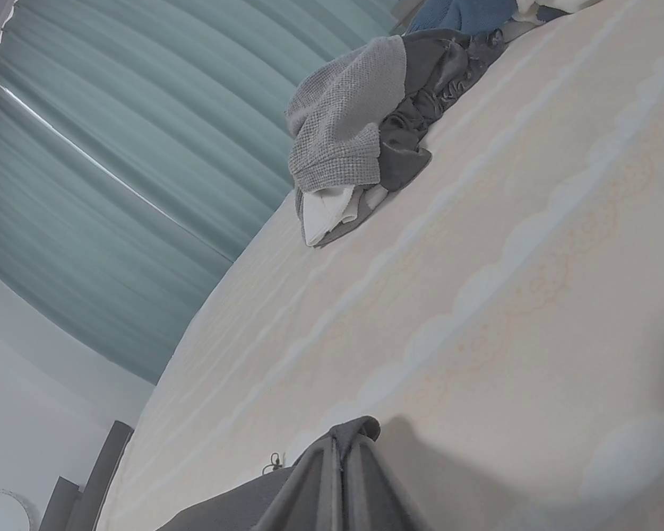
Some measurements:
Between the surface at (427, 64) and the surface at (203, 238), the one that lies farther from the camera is the surface at (203, 238).
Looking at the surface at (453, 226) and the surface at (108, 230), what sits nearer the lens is the surface at (453, 226).
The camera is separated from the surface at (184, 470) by 218mm.
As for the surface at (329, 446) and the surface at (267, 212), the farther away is the surface at (267, 212).
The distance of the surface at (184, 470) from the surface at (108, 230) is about 1876mm.
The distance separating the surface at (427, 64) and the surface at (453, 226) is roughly 235mm.
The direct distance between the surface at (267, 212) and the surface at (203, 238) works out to 434mm.
